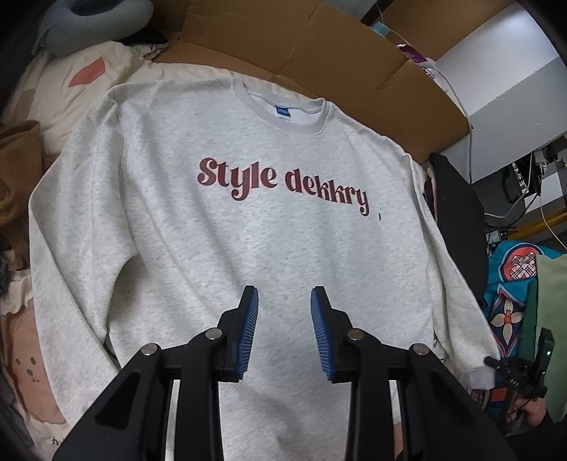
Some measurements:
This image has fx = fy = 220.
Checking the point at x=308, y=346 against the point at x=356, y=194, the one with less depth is the point at x=308, y=346.
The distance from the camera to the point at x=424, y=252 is 354 millimetres.
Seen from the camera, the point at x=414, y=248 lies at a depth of 359 millimetres.
